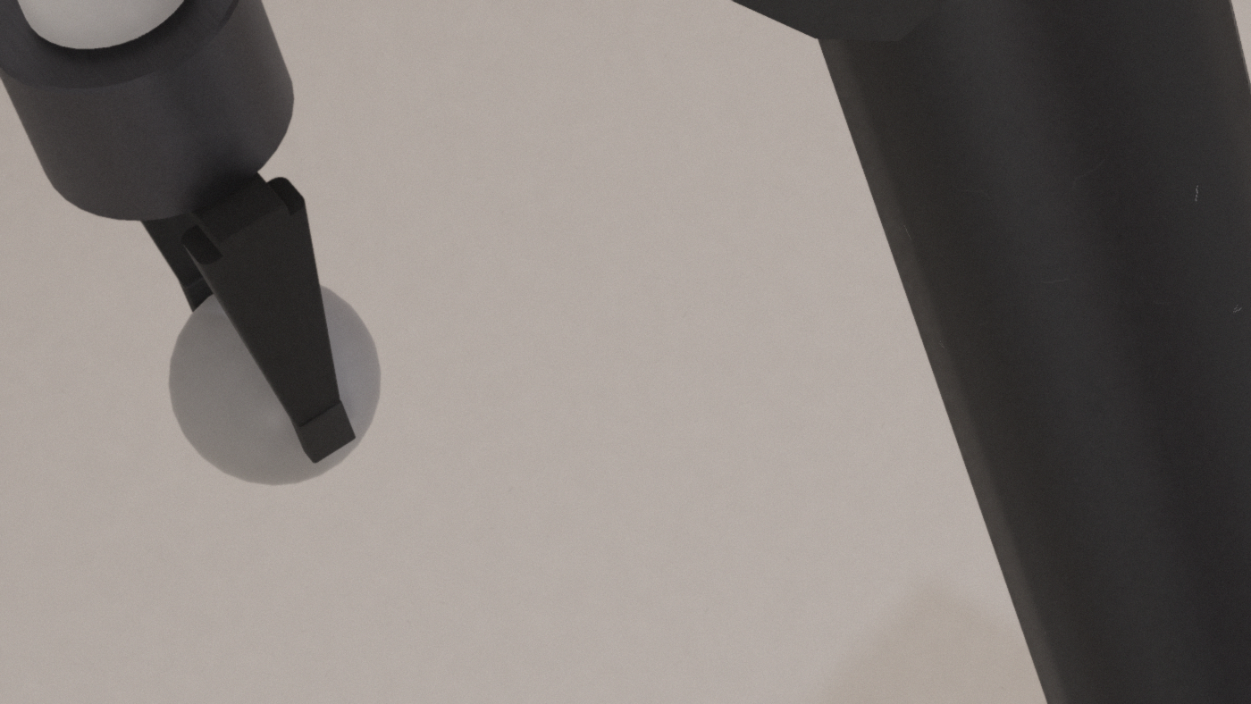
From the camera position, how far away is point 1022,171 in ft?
2.193

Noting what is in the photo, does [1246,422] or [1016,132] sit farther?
[1246,422]

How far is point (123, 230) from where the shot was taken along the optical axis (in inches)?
99.07

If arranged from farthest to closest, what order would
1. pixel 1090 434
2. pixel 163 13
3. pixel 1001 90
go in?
1. pixel 163 13
2. pixel 1090 434
3. pixel 1001 90

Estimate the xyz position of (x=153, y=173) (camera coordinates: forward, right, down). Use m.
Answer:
(0.998, -0.132, -0.050)

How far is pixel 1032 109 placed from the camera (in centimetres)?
65.6

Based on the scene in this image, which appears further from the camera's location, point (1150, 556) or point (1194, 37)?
point (1150, 556)

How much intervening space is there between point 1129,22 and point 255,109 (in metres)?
0.405

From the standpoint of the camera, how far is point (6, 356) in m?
2.463

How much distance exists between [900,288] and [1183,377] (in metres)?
1.619

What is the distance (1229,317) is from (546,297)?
169.0 cm

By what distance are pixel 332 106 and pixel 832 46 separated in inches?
74.58

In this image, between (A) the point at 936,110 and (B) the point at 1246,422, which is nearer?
(A) the point at 936,110

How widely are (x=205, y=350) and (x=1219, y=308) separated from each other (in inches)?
18.42

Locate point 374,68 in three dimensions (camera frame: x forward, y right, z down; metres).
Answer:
(2.566, -0.180, -0.203)

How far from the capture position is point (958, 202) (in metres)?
0.680

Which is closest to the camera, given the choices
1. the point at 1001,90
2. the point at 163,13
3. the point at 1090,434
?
the point at 1001,90

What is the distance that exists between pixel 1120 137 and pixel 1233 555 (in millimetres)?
125

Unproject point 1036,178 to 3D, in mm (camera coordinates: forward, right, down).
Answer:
(669, 77, -33)

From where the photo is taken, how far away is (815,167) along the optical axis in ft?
7.916

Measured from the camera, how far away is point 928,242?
0.698m

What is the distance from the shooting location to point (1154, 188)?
0.677 metres

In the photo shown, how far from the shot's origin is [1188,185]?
683 mm
